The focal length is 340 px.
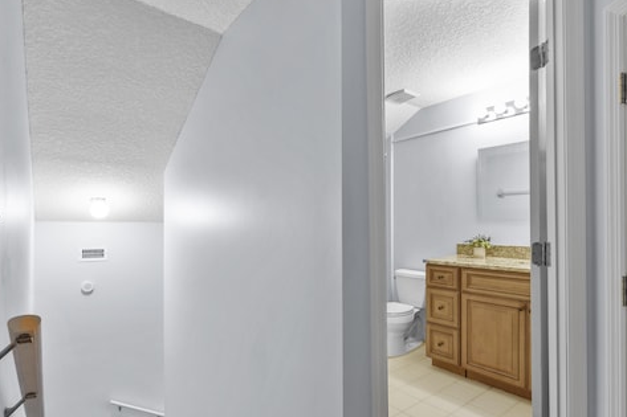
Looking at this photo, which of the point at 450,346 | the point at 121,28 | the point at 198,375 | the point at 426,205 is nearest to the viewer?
the point at 121,28

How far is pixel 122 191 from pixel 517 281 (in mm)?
3267

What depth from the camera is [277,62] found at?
5.11 ft

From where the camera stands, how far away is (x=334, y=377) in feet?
4.04

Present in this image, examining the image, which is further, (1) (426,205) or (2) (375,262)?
(1) (426,205)

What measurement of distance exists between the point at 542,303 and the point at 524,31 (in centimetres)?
192

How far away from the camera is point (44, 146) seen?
235 cm

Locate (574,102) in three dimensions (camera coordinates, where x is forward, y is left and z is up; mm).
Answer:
(1159, -900, 363)

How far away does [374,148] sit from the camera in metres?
1.21

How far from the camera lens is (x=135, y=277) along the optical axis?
355cm

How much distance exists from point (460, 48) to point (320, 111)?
5.72 ft

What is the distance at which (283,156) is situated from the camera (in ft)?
4.99

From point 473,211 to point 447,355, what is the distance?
4.59ft

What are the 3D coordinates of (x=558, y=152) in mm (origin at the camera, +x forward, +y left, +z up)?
(1183, -867, 195)

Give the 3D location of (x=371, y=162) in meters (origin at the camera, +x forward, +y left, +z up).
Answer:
(1.21, -0.21, 0.16)

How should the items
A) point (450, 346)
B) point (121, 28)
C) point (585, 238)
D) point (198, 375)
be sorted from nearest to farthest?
point (585, 238), point (121, 28), point (198, 375), point (450, 346)

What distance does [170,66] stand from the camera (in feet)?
6.69

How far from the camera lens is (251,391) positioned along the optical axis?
5.64 feet

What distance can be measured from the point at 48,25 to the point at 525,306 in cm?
324

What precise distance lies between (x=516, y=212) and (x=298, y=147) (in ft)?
7.94

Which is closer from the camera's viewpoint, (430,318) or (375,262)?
(375,262)

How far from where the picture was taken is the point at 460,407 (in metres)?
2.33

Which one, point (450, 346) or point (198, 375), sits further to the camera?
point (450, 346)
